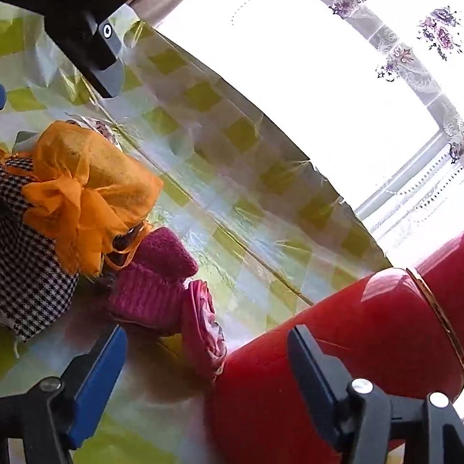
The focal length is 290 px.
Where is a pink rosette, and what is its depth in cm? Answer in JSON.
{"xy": [201, 328], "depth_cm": 17.7}
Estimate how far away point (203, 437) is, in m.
0.170
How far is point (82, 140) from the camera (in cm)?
14.4
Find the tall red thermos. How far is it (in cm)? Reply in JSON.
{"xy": [366, 346], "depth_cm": 13.1}
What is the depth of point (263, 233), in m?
0.483
